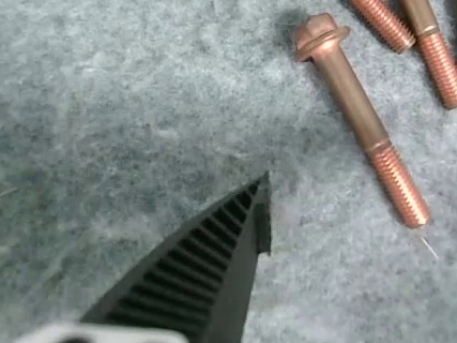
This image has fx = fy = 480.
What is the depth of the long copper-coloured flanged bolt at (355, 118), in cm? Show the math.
Actual span ≈ 6.5 cm
Opposite edges: (311, 17), (391, 199)
Apparent span = sqrt((391 - 311)^2 + (199 - 17)^2) = 199 px
Distance = focal length * actual span / apparent span = 480 * 6.5 / 199 = 15.7 cm
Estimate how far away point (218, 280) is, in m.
0.091
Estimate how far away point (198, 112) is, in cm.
15.3
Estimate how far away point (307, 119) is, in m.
0.161
